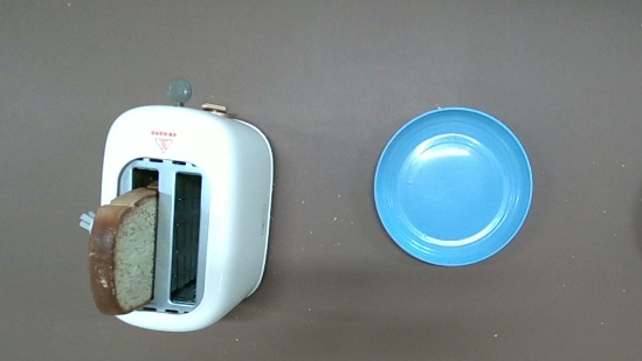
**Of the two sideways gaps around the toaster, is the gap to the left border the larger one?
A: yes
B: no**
B

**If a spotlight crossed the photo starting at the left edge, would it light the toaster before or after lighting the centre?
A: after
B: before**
B

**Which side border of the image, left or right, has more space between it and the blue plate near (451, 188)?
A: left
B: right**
A

